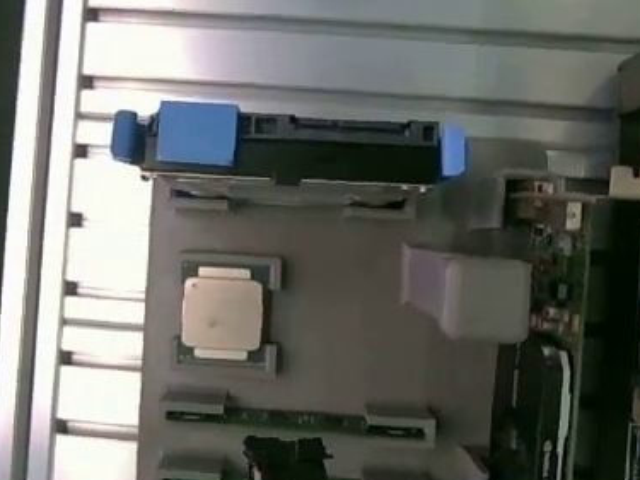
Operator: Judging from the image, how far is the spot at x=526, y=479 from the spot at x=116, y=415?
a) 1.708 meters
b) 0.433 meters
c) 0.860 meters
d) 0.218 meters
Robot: d) 0.218 meters
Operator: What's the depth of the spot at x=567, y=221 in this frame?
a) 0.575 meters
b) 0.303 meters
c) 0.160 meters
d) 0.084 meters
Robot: b) 0.303 meters
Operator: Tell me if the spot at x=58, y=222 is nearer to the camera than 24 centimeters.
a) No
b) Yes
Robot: a) No
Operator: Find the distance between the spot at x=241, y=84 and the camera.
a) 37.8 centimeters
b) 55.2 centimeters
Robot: a) 37.8 centimeters
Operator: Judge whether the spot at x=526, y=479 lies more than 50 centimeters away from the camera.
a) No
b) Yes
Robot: a) No
